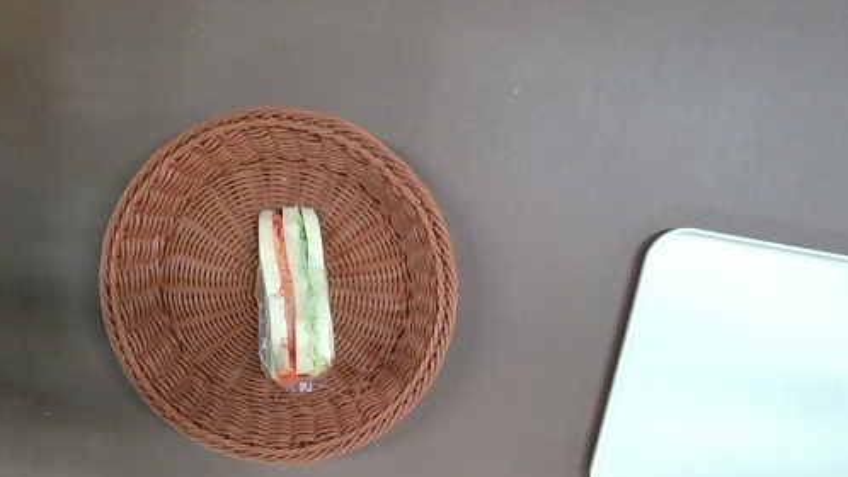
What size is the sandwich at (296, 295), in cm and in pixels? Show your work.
Actual size ≈ 14.9 cm
Edge pixels: (296, 208), (296, 389)
Apparent size = 389 − 208 = 181 px
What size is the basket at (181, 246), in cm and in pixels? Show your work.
Actual size ≈ 29.0 cm
Edge pixels: (278, 108), (278, 462)
Apparent size = 462 − 108 = 354 px
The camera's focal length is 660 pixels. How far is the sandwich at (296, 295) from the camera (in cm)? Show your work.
Depth = focal length × actual size ÷ apparent size = 660 × 14.9 ÷ 181 = 54.3 cm
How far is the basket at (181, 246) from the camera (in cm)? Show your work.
Depth = focal length × actual size ÷ apparent size = 660 × 29.0 ÷ 354 = 54.1 cm
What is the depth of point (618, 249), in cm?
58.1
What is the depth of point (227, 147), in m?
0.53
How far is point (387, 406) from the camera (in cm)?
55.6
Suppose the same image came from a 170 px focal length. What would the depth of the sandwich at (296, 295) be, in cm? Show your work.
Depth = focal length × actual size ÷ apparent size = 170 × 14.9 ÷ 181 = 14.0 cm
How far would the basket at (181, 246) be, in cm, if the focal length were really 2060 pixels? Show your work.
Depth = focal length × actual size ÷ apparent size = 2060 × 29.0 ÷ 354 = 168.8 cm
